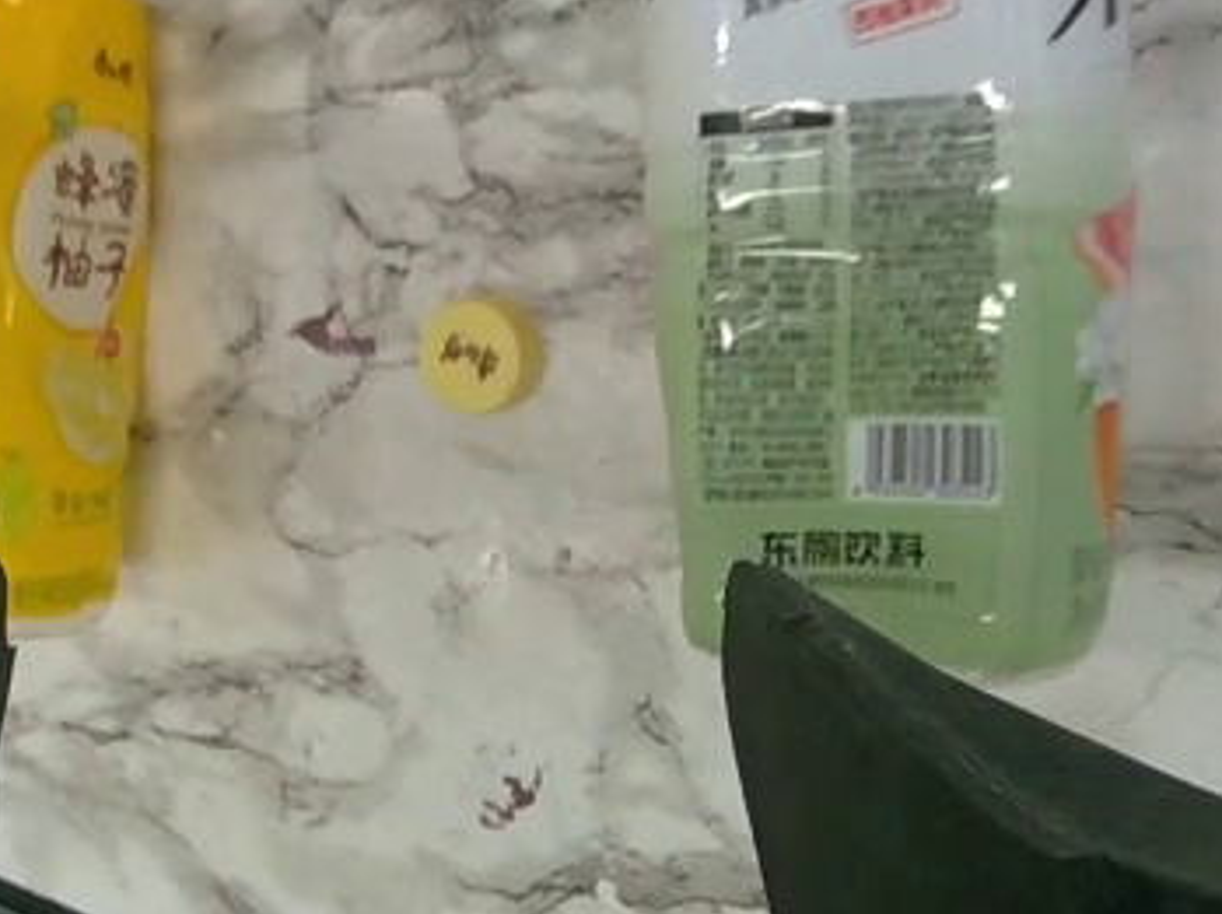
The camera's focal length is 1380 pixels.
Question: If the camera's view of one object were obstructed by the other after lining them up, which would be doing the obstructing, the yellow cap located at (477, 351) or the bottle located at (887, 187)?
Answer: the bottle

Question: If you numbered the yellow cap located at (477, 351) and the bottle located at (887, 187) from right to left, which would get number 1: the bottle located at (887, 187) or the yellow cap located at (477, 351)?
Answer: the bottle

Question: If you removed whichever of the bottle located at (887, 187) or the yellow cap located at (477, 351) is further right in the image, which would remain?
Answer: the yellow cap

